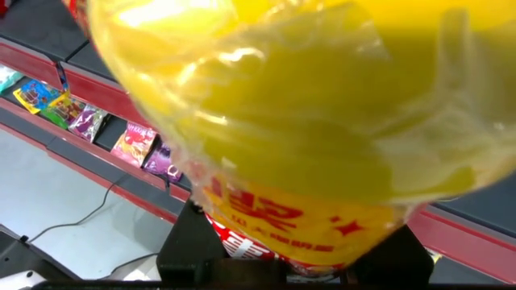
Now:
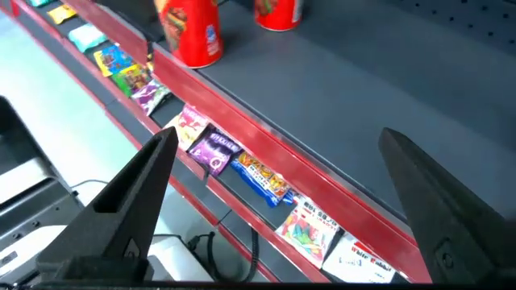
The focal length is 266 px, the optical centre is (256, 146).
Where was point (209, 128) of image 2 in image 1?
[158, 138]
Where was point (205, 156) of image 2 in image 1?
[162, 166]
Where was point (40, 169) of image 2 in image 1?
out of view
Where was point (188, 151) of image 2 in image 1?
[143, 167]
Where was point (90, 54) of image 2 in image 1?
[9, 95]
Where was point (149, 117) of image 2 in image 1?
[94, 143]
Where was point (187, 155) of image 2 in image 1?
[143, 170]
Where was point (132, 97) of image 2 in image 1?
[69, 127]
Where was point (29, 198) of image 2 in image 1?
out of view
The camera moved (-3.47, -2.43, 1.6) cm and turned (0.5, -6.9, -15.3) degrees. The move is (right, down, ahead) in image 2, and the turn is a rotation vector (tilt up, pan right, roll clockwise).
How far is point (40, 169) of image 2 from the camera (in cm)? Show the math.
In image 1: out of view, so can't triangulate
Estimated depth: about 43.3 cm
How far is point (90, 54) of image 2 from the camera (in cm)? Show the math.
In image 1: (9, 95)
Lens distortion: small
Without the rotation = (9, 95) rotated by (-0.5, 6.9, 15.3) degrees = (82, 48)
Parallax in x = 82 - 90 = -8 px, too small to triangulate
Estimated depth: about 93.5 cm
